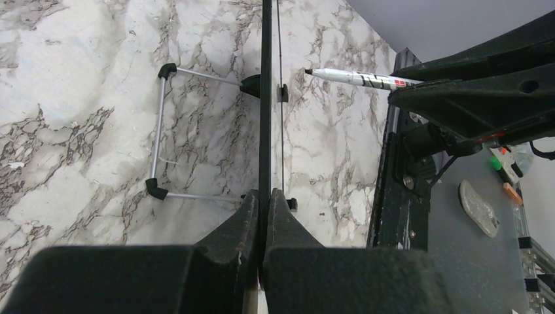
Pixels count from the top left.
**Question:** Does the hand's line of travel pass the marker @ (359, 78) at a distance of 3 centimetres or less?
**Answer:** nope

**Question:** how far forward must the claw go to be level with the marker @ (359, 78)
Don't use digits.
**Answer:** nine centimetres

